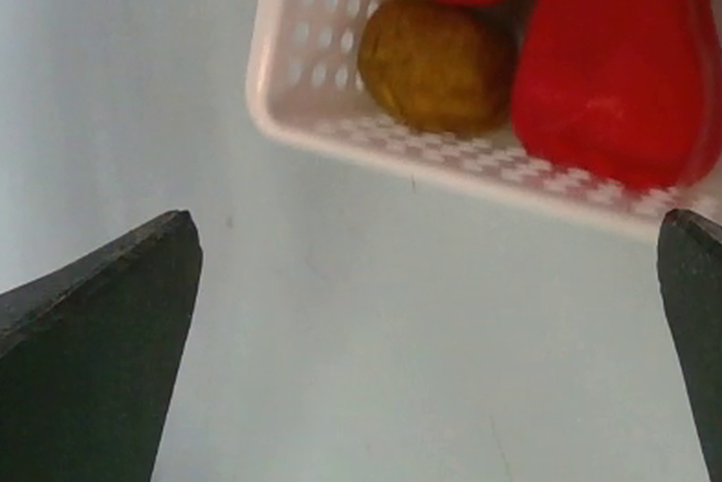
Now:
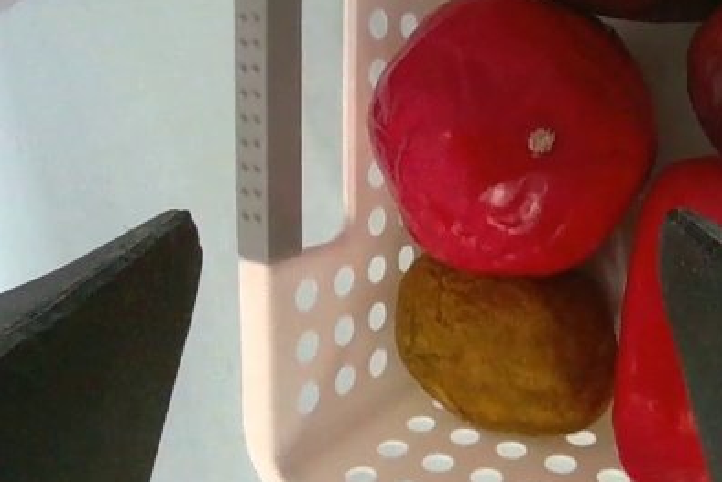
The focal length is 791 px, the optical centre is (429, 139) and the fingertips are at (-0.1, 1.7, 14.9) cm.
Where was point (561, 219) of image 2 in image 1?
out of view
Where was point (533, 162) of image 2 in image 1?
out of view
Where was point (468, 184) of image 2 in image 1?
out of view
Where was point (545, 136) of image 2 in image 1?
out of view
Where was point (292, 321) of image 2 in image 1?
[295, 8]
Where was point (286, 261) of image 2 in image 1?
out of view
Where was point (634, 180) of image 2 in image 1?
out of view
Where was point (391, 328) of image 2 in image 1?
[354, 54]
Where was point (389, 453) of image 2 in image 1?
[344, 126]
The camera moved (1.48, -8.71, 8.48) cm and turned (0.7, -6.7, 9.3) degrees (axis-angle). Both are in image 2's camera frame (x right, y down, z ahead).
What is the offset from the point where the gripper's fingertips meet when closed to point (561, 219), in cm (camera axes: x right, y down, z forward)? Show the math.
Match in image 1: out of view, so can't triangulate
Depth by eye ≈ 18.3 cm
Right of the camera = (x - centre x) * depth / focal length = (561 - 429) * 18.3 / 791 = 3.1 cm
Down from the camera = (y - centre y) * depth / focal length = (219 - 139) * 18.3 / 791 = 1.9 cm
From the fingertips = (right, down, depth) - fingertips = (3.1, 1.9, 18.3) - (-0.1, 1.7, 14.9) = (3.2, 0.2, 3.4) cm
Is that point where the fingertips would close? no
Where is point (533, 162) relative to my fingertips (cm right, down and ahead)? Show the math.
Match in image 1: out of view, so can't triangulate
Depth by eye ≈ 17.7 cm
Right of the camera = (x - centre x) * depth / focal length = (533 - 429) * 17.7 / 791 = 2.3 cm
Down from the camera = (y - centre y) * depth / focal length = (162 - 139) * 17.7 / 791 = 0.5 cm
From the fingertips = (right, down, depth) - fingertips = (2.3, 0.5, 17.7) - (-0.1, 1.7, 14.9) = (2.4, -1.2, 2.8) cm
Is that point where the fingertips would close? no
